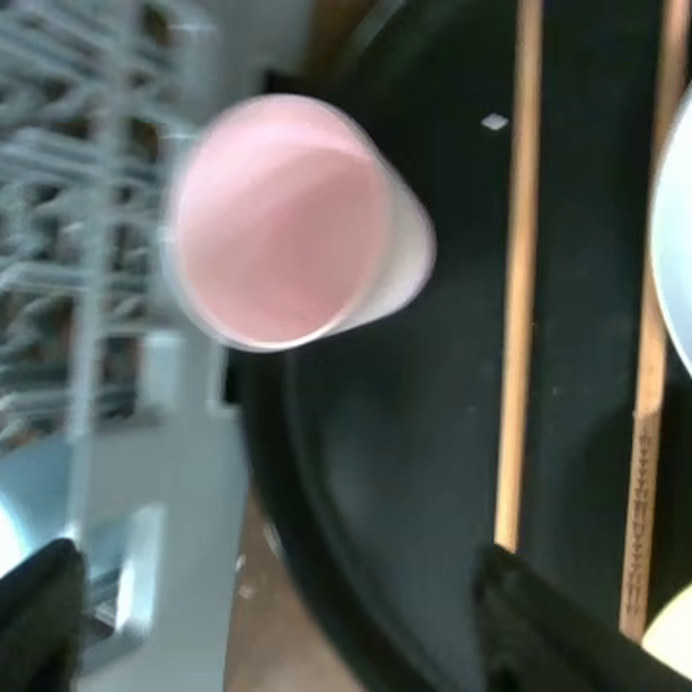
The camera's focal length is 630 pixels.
Tell me the horizontal and vertical moves to align the end effector with the pink cup @ [302, 247]. (in inches)
About 0.4 inches to the right and 0.5 inches up.
how far to the chopstick @ [673, 41] from gripper tips in each direction
(in inches)
Travel 5.2 inches to the right, 3.1 inches up and 6.2 inches forward.
What forward advance puts the fingertips level with the pink cup @ [302, 247] in inches?
The pink cup @ [302, 247]: 5.5 inches.
